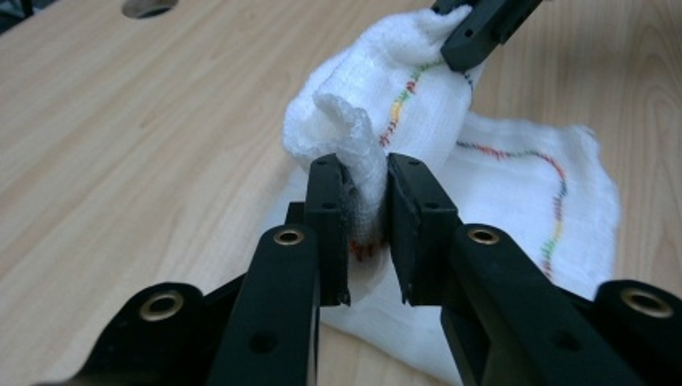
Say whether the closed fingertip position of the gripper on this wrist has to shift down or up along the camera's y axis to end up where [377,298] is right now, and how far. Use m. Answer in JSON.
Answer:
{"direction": "down", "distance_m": 0.045}

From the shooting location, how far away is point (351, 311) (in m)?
0.154

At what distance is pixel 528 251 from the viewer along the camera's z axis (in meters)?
0.166

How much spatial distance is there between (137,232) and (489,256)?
0.176 m

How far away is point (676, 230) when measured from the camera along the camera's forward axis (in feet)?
0.564

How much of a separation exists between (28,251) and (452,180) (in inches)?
8.74

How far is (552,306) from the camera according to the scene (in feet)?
0.178

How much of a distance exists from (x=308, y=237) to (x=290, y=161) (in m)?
0.135

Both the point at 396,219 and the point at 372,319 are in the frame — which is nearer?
the point at 396,219

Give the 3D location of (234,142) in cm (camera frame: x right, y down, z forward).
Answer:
(-6.5, -3.1, 21.3)

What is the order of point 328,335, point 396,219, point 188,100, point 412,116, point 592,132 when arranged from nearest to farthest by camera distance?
1. point 396,219
2. point 412,116
3. point 328,335
4. point 592,132
5. point 188,100

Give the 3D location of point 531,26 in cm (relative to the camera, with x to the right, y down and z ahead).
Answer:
(15.0, -13.2, 27.4)

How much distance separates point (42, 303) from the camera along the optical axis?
16.1 cm

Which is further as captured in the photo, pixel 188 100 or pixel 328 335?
pixel 188 100

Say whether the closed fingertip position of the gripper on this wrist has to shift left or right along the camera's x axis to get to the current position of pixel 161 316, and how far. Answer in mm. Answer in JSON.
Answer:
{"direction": "left", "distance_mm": 40}

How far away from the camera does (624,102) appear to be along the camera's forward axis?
8.81 inches

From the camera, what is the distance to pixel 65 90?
0.246 m

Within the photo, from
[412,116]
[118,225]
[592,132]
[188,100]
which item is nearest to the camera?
[412,116]

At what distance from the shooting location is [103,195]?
194 mm

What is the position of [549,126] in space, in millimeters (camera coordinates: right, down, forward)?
(128, -41, 213)

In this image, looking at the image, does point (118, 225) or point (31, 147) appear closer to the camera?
point (118, 225)

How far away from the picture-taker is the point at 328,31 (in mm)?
277

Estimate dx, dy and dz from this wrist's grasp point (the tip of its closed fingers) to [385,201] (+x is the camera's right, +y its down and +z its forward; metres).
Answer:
(0.003, 0.000, -0.012)

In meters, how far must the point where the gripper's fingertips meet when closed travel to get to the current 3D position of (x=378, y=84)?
0.043

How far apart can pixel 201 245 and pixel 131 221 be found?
4.4 cm

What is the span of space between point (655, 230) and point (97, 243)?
0.281 meters

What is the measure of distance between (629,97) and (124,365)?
0.967 feet
